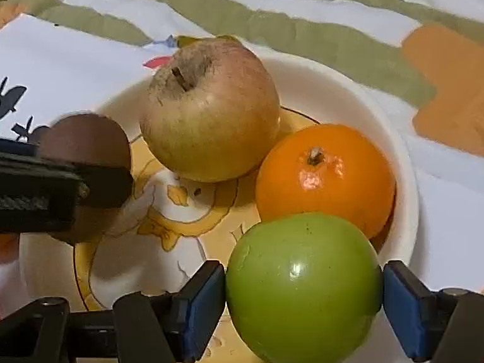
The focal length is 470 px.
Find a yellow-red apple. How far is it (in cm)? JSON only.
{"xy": [209, 109], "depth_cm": 20.8}
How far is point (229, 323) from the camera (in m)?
0.21
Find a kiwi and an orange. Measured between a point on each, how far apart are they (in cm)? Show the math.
Kiwi: at (85, 144), depth: about 20.2 cm
Orange: at (325, 178), depth: about 19.3 cm
Offset in the image plane: about 11.0 cm
Depth offset = 20.2 - 19.3 = 0.9 cm
Total distance = sqrt(offset in the image plane^2 + depth offset^2) = sqrt(11.0^2 + 0.9^2) = 11.0 cm
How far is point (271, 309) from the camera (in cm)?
12.4
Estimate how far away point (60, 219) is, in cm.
13.5
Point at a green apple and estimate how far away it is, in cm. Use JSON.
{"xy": [303, 289], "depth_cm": 12.2}
